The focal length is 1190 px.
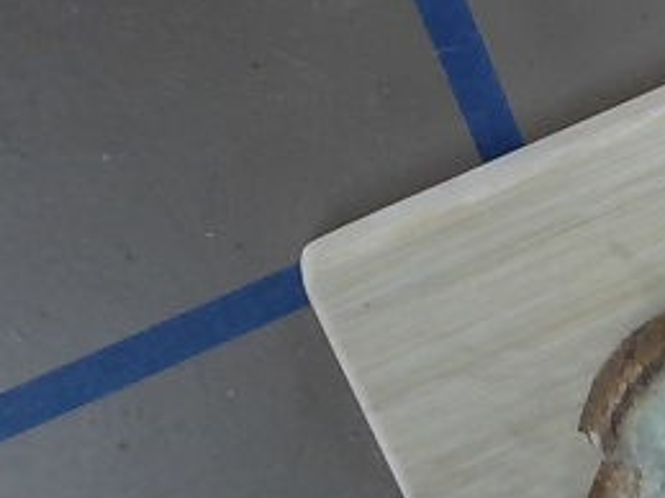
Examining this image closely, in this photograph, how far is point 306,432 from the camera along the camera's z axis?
27.0 centimetres

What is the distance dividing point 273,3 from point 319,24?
10 mm

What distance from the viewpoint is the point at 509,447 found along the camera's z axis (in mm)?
255

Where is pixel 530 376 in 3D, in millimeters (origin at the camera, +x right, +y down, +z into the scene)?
(42, 27, 251)

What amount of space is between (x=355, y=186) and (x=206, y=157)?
3.1 cm

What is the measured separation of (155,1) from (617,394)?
0.122 metres

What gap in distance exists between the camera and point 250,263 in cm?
25.8

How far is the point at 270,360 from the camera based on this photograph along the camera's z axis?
0.264 metres

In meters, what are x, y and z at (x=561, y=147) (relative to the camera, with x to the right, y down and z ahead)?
(0.046, -0.020, 0.239)

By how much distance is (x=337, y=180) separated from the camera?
0.252 m

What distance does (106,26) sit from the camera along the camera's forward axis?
0.795 feet

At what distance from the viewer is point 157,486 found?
273 mm

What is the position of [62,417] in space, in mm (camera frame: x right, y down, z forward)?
(-57, 35, 267)

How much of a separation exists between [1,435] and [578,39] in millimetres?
149

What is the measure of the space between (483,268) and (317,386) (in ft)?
0.160

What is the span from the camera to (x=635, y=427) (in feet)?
0.796

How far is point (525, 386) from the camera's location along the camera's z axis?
0.251 meters

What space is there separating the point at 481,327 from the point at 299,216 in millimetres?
45
